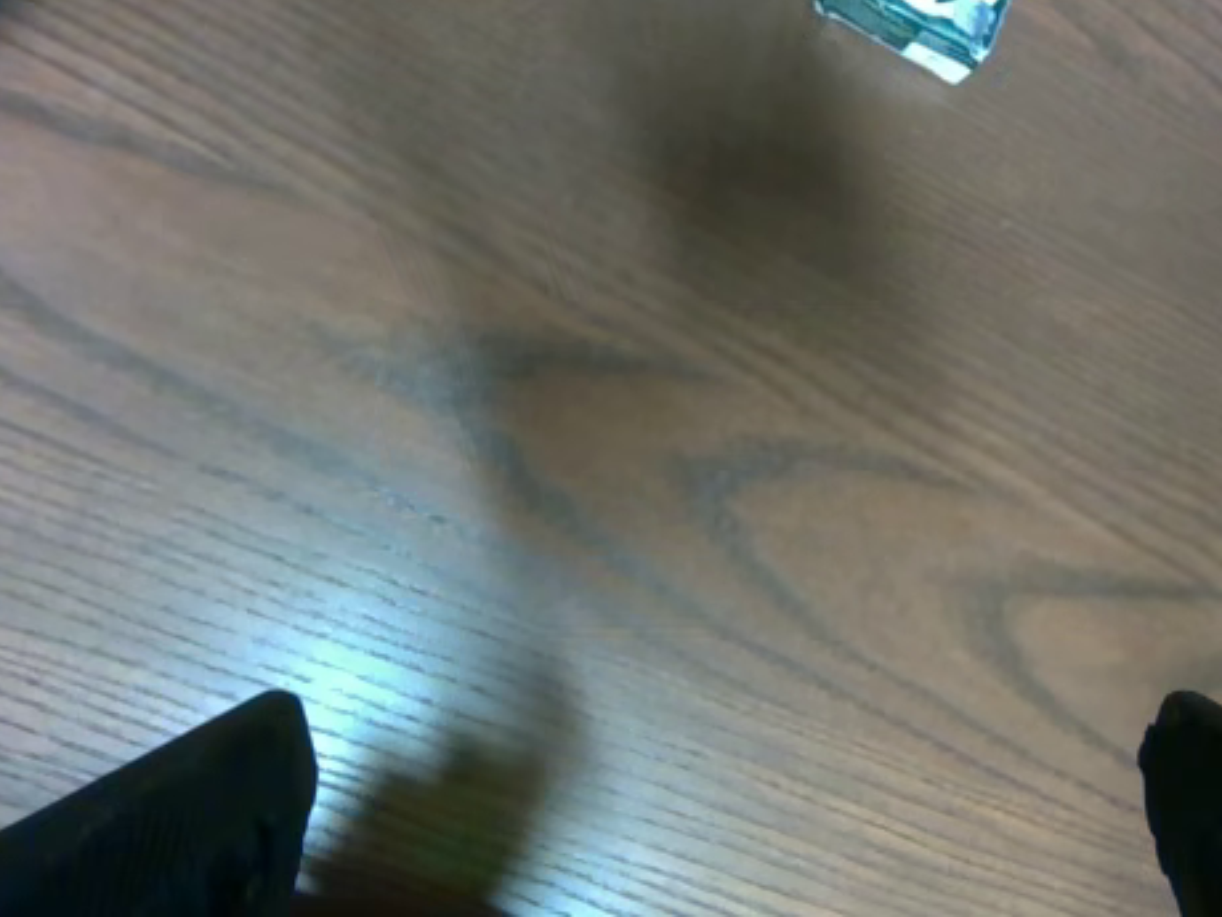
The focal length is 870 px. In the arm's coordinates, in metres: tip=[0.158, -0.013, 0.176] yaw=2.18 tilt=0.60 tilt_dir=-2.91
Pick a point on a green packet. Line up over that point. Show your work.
Green packet: at (923, 3)
Where the gripper would land: (571, 598)
Offset right in the picture ≈ 0.109 m
Offset up in the picture ≈ 0.200 m
Picture right, in the arm's axes = (cos(yaw), sin(yaw)) = (cos(2.18), sin(2.18)) = (-0.572, 0.820)
Picture up, in the arm's axes = (-sin(yaw), cos(yaw)) = (-0.820, -0.572)
Move = offset right × picture right + offset up × picture up = 0.109 × (-0.572, 0.820) + 0.200 × (-0.820, -0.572) = (-0.226, -0.025) m
Goal = tip + move = (0.158, -0.013) + (-0.226, -0.025) = (-0.068, -0.038) m
Distance to move = √((-0.226)² + (-0.025)²) = 0.227 m
Lined up before the move (within 0.02 m)? 0.227 ≥ 0.02, so no
